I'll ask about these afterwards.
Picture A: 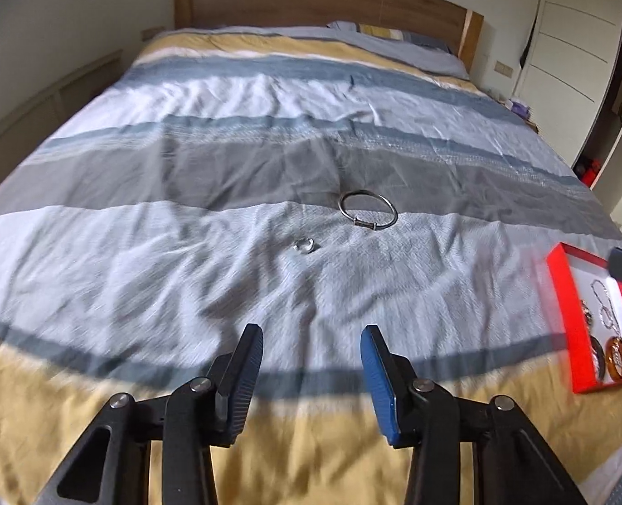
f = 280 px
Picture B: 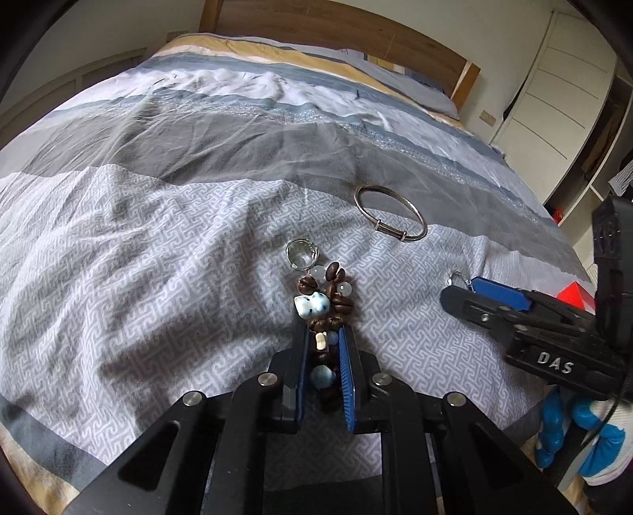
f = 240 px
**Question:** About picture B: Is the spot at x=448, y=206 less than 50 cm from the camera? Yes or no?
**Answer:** Yes

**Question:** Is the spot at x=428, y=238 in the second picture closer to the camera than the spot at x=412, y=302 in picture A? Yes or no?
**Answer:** Yes

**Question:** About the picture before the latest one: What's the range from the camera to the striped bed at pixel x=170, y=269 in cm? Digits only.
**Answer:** 23.4

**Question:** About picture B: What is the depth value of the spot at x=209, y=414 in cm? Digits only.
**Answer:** 6.1

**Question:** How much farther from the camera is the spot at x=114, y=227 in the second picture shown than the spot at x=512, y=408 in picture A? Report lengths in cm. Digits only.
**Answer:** 4.5

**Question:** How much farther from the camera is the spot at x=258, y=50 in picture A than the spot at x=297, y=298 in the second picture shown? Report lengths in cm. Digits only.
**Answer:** 81.7

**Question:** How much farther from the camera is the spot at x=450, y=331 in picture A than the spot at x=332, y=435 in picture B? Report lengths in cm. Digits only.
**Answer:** 13.8

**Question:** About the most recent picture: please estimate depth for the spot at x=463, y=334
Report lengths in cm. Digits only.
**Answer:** 13.5

